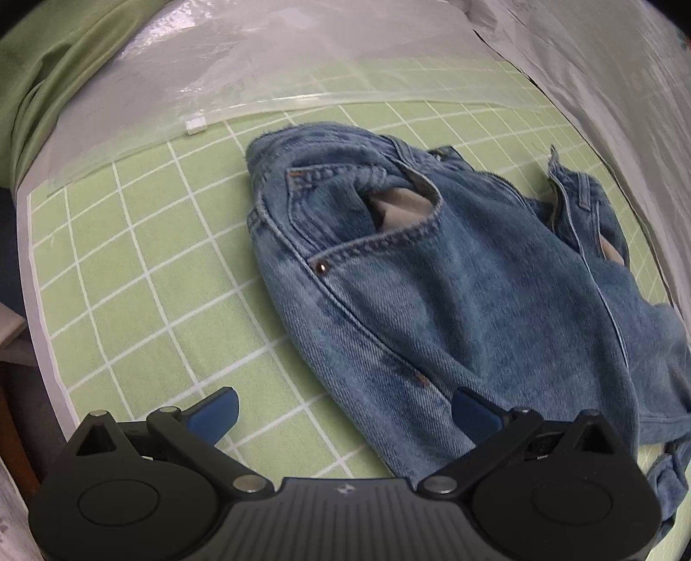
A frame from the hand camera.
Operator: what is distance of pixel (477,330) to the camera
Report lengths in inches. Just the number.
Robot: 7.1
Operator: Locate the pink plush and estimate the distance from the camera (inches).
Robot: no pink plush in this image
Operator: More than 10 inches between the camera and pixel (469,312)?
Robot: nope
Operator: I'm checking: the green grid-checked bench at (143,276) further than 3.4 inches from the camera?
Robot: yep
